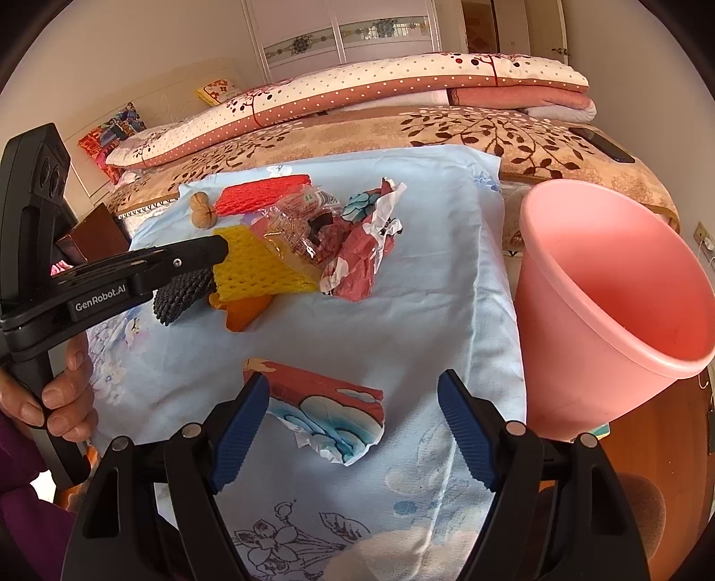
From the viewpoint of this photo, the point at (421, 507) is 3.7 in away.
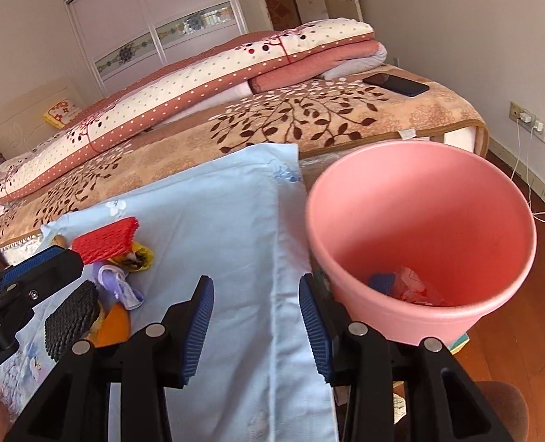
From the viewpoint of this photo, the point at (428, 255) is 12.9 in away.
